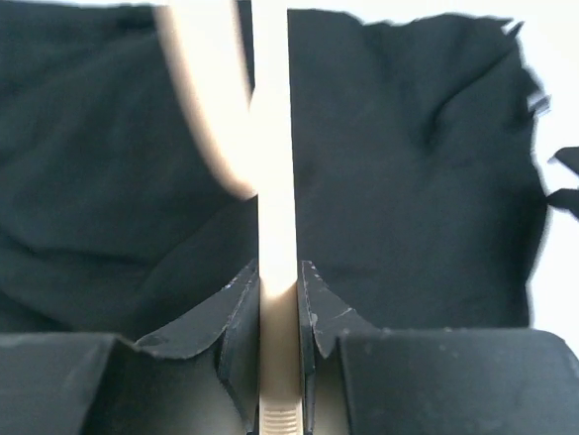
farther from viewpoint the surface at (125, 419) vs the surface at (58, 34): surface at (58, 34)
measured depth of the surface at (406, 106) (metres): 0.28
camera depth of the surface at (364, 261) (metres): 0.27
the surface at (466, 244) distance from viewpoint (metres): 0.30
viewer distance to the surface at (162, 195) (metres): 0.24
point-to-point distance the surface at (58, 34)–the surface at (364, 261) (metres): 0.24
